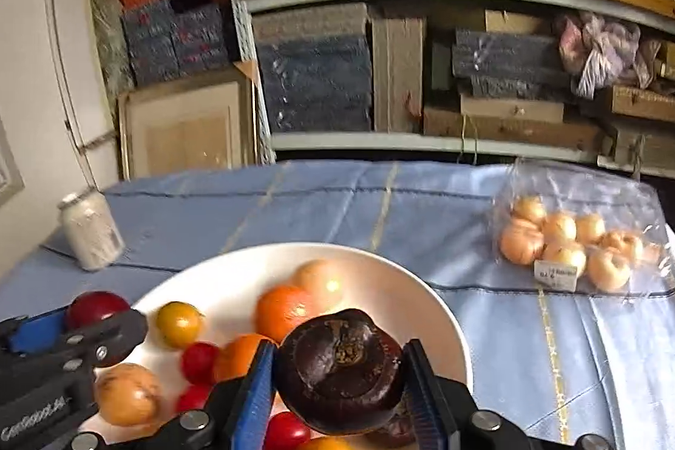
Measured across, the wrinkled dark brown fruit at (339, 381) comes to 1.7 inches.
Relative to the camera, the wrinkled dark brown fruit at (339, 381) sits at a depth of 4.3 inches.
